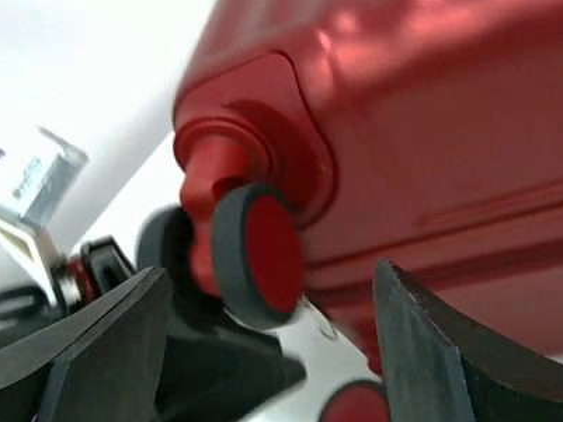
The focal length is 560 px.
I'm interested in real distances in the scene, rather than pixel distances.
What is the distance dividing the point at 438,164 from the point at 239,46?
0.089m

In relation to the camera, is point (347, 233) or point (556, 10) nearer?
point (556, 10)

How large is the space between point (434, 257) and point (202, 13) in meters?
0.752

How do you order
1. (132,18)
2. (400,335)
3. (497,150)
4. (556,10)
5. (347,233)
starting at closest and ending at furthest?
(400,335) → (556,10) → (497,150) → (347,233) → (132,18)

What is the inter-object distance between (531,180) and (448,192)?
0.102 feet

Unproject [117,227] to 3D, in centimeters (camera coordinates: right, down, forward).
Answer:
(-20.9, 2.1, 70.8)

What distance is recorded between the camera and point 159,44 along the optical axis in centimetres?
85.1

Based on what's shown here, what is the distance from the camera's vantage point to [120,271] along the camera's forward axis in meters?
0.250

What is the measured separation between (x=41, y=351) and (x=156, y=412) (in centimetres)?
17.9

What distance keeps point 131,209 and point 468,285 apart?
1.775 ft

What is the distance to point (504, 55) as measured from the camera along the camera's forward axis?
0.179 m

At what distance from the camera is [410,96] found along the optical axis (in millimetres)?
193

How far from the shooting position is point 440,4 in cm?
18.0

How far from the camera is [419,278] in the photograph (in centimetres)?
26.0

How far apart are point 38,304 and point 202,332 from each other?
0.076 m

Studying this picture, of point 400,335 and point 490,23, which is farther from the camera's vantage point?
point 490,23

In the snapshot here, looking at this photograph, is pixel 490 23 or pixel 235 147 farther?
pixel 235 147

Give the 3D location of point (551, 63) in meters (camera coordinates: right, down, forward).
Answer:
(0.088, -0.048, 0.178)

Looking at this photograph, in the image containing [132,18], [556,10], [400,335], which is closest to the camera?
[400,335]

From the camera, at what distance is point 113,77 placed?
0.812 m

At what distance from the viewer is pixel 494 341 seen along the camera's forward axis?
0.090 metres

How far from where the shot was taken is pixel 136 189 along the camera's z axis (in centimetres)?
75.0

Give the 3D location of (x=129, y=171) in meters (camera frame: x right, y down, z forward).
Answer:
(-0.233, -0.061, 0.858)
